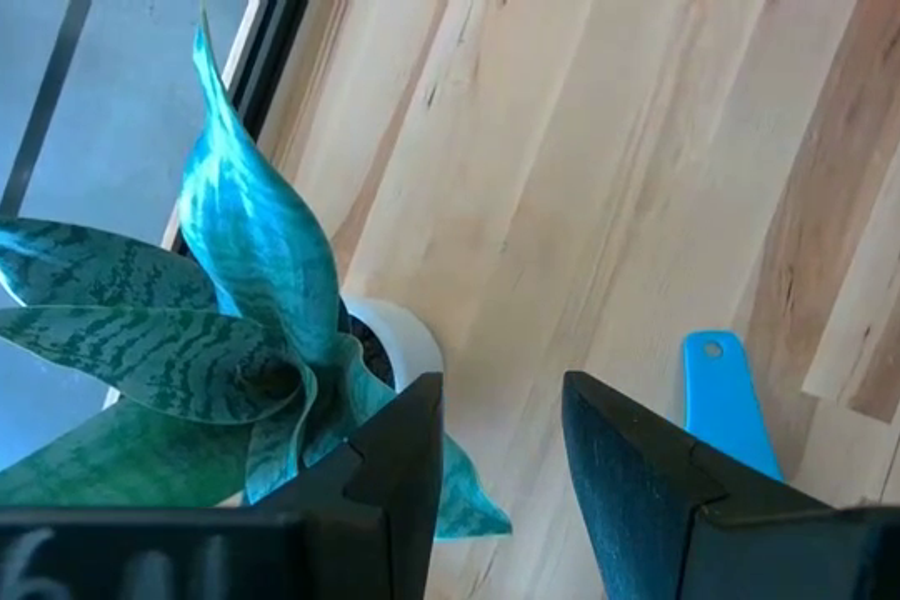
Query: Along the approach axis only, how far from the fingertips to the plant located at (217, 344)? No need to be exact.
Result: roughly 8 centimeters
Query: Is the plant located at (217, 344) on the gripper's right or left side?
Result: left
